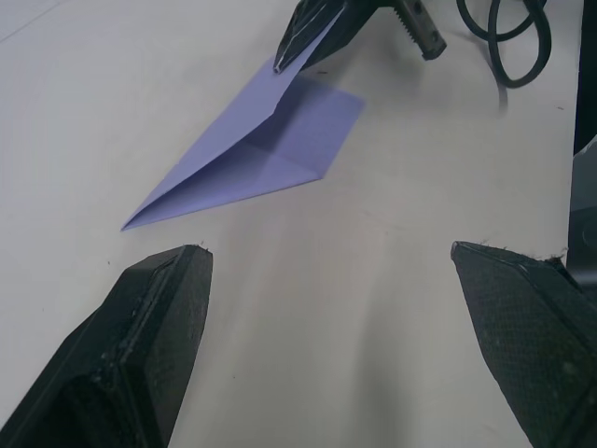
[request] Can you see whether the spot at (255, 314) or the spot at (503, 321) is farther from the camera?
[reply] The spot at (255, 314).
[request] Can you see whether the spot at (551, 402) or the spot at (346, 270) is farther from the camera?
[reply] The spot at (346, 270).
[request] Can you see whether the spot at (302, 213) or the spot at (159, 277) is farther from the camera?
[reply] The spot at (302, 213).
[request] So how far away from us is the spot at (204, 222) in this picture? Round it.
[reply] Around 20 cm.
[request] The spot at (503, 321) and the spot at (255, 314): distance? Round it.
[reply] Around 12 cm.
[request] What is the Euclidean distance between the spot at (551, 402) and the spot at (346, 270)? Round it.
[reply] Around 13 cm.
